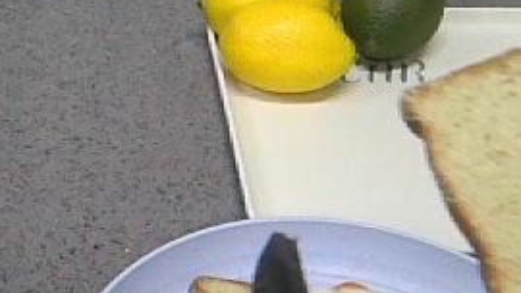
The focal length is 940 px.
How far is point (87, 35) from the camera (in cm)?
66.6
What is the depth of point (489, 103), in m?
0.266
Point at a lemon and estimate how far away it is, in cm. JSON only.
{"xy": [282, 45], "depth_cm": 57.1}
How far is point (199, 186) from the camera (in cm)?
52.4
